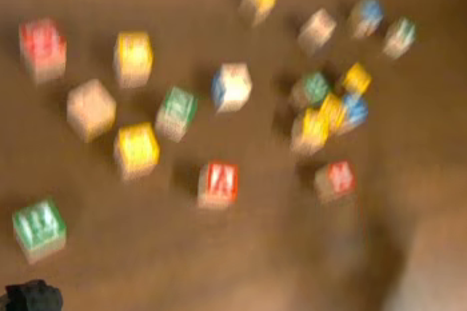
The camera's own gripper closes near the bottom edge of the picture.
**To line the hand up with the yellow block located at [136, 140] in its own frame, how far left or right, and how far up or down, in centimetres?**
Left: 12.4 centimetres, then down: 9.7 centimetres.

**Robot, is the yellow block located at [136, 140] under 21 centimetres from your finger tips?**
No.

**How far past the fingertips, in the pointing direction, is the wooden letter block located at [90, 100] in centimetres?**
Around 30.0 centimetres.

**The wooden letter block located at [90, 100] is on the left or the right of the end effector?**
Left.

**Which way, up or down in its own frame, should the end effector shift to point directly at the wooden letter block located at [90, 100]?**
Down.

